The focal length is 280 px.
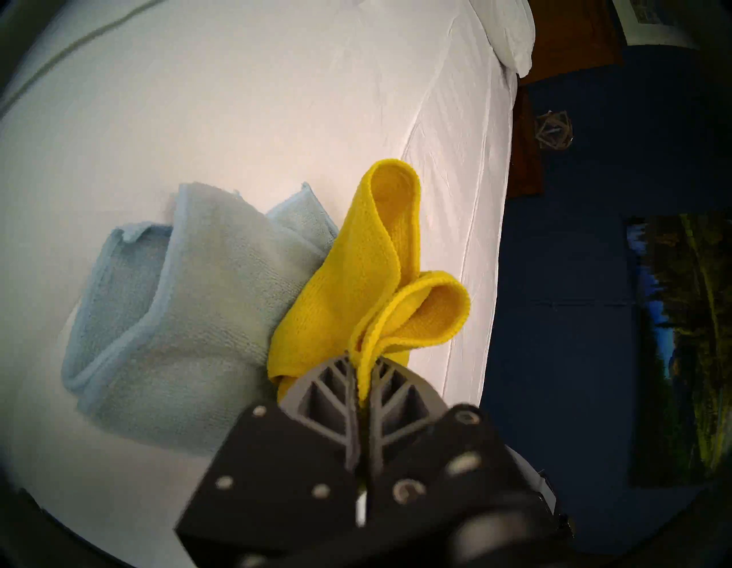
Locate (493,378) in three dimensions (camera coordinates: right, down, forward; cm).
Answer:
(60.8, 44.7, 125.3)

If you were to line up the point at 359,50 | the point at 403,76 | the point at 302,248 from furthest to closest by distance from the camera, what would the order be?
the point at 403,76 > the point at 359,50 > the point at 302,248

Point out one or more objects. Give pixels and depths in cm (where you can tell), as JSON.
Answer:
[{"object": "yellow towel", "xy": [356, 285], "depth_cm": 12.5}, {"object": "light blue towel", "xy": [190, 317]}]

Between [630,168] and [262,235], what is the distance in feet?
6.016

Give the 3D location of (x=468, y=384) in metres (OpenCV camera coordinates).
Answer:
(0.179, 0.174, 0.459)

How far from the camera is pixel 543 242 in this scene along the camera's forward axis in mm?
1385

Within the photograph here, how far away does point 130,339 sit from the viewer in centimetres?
9.1

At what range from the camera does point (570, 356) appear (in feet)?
3.549

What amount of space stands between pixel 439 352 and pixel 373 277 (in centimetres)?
27.6

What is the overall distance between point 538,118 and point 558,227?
0.685m

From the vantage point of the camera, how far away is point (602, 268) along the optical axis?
113.2cm

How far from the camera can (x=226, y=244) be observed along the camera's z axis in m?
0.131

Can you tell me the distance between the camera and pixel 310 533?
0.146 feet

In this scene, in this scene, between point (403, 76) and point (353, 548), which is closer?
point (353, 548)

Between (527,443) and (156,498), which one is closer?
(156,498)

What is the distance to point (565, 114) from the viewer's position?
4.455 ft

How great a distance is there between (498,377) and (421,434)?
4.521 ft

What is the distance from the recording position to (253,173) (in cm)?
16.9
